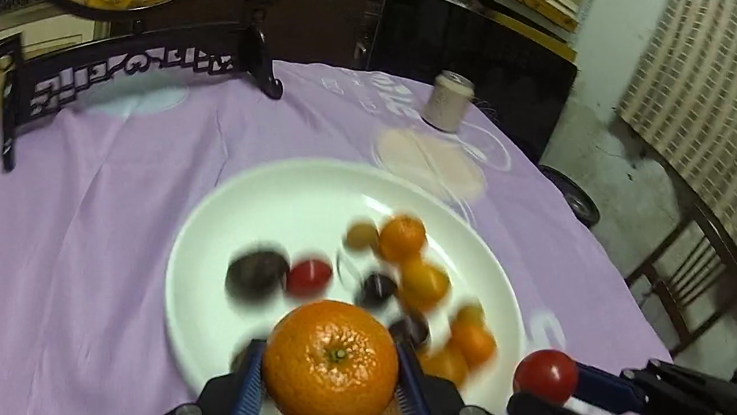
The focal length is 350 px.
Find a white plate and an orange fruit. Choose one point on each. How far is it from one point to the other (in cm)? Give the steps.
White plate: pixel (298, 204), depth ≈ 29.6 cm
Orange fruit: pixel (330, 363), depth ≈ 9.7 cm
Gap in the image plane ≈ 7.9 cm
Depth gap = 29.6 - 9.7 = 19.9 cm
Straight-line distance = √(gap in the image plane² + depth gap²) = √(7.9² + 19.9²) = 21.4 cm
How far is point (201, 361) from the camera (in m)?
0.176
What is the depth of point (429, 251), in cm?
30.3
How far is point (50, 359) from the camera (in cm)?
16.5
